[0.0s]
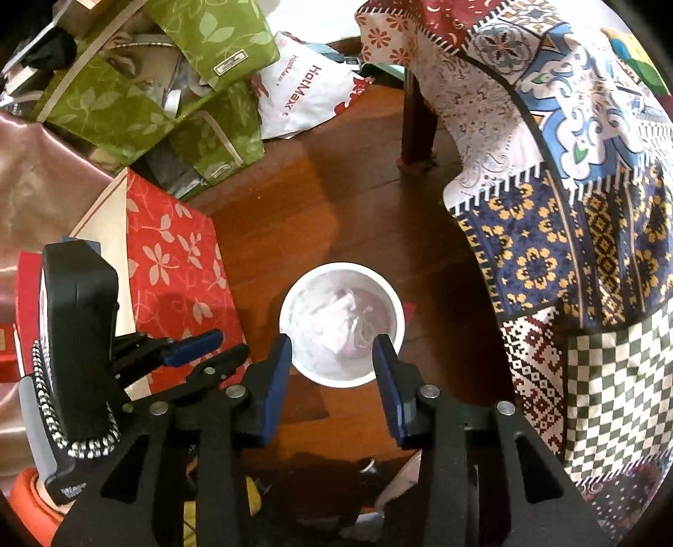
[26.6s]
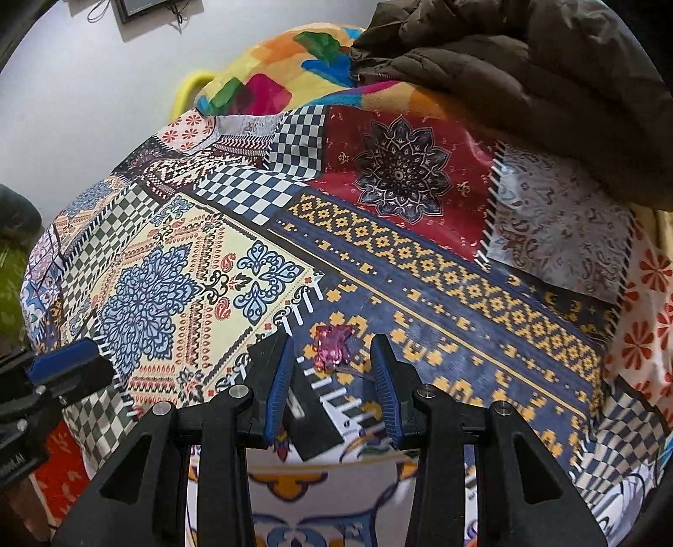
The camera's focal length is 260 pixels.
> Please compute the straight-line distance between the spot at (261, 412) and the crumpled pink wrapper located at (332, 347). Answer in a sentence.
It comes to 2.9 inches.
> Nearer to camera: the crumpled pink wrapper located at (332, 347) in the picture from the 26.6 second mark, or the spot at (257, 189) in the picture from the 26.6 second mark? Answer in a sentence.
Pretty sure it's the crumpled pink wrapper located at (332, 347) in the picture from the 26.6 second mark.
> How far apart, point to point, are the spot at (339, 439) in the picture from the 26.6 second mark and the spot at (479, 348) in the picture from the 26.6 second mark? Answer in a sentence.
My estimate is 3.7 inches.
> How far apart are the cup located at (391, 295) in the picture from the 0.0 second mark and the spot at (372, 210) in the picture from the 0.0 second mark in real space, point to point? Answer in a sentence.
I'd say 11.4 inches.
